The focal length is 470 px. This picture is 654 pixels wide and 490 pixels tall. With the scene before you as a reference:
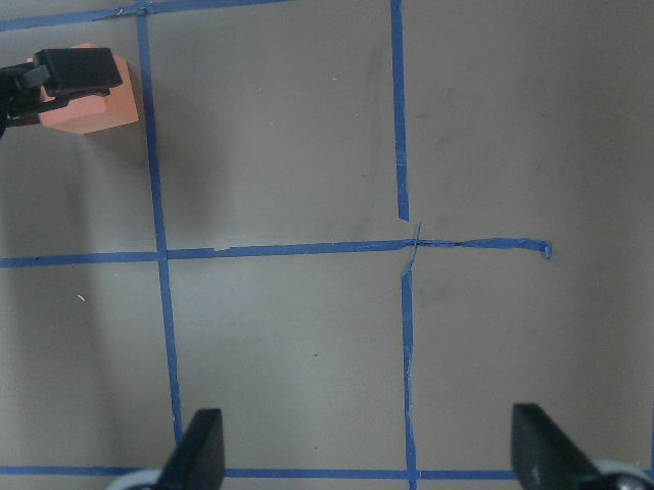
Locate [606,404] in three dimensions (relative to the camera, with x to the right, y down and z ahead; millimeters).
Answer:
(269, 153, 456)

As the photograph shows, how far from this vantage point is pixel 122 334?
0.495 m

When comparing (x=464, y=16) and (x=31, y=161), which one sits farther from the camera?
(x=31, y=161)

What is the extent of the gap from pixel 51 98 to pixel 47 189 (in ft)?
0.562

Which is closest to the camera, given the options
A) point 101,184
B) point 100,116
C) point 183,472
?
point 183,472

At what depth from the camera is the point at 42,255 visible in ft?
1.619

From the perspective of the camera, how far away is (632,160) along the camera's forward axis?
1.400ft

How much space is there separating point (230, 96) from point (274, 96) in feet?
0.140

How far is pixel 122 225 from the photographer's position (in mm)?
481

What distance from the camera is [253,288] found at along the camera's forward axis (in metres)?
0.475

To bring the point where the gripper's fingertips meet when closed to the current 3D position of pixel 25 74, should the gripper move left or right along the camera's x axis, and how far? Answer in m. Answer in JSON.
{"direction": "left", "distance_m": 0.214}

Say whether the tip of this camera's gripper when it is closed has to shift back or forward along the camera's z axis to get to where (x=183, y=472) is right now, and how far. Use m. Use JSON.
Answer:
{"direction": "back", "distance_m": 0.050}

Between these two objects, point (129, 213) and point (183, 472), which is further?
point (129, 213)

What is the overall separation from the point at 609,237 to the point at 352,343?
0.261 metres

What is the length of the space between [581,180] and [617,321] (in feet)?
0.452

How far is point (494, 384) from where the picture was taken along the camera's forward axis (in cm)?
46.4

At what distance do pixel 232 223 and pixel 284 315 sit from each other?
0.106 meters

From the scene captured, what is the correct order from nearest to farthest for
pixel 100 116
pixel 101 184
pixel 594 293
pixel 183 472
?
pixel 183 472, pixel 100 116, pixel 594 293, pixel 101 184

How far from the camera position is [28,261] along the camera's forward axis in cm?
49.6

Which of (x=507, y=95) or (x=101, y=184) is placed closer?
(x=507, y=95)

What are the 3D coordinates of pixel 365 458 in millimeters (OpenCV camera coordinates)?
(38, 218, 486)

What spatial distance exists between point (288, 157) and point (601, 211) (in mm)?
295

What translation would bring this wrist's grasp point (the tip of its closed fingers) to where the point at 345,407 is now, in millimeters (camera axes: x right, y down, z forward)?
(6, 106, 321)

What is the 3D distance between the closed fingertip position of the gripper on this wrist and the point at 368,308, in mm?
308

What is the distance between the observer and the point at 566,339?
0.452 meters

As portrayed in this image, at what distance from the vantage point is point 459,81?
432mm

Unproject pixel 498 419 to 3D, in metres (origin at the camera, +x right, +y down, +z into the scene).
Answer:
(0.168, 0.170, 0.468)
